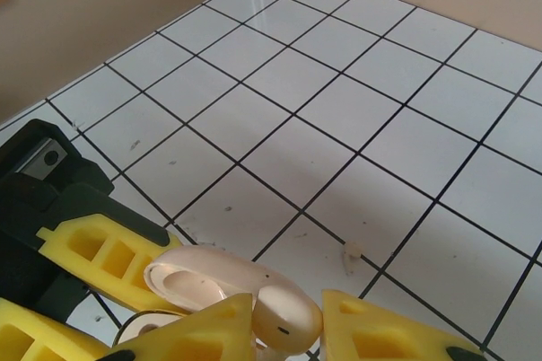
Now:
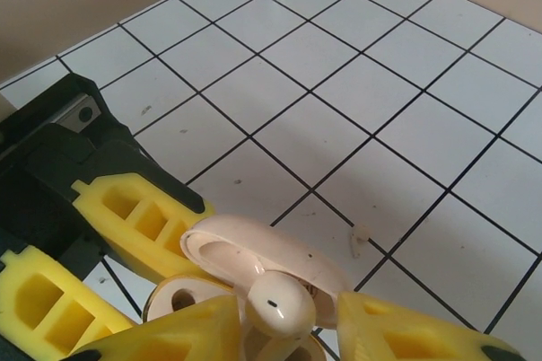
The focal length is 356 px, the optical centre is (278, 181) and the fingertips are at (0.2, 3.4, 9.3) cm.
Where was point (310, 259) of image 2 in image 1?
[266, 280]
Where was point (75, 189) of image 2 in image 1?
[40, 237]
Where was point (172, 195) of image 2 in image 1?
[136, 231]
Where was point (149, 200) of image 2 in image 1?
[114, 239]
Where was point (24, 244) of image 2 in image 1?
out of view
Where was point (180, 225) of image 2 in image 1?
[146, 260]
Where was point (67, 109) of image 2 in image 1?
[31, 155]
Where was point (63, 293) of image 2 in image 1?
[33, 340]
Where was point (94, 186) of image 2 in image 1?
[59, 231]
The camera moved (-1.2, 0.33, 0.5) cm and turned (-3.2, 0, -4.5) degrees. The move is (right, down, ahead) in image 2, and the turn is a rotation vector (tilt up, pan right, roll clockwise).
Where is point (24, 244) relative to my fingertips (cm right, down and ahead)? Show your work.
Match in image 1: out of view, so can't triangulate
Estimated depth ≈ 9.8 cm
Right of the camera ≈ -7.1 cm
Down from the camera ≈ 1.8 cm
From the fingertips = (right, down, depth) - fingertips = (-7.1, 1.8, 9.8) - (0.2, 3.4, 9.3) = (-7.3, -1.6, 0.5) cm
If I closed now, would that point be between the fingertips? no
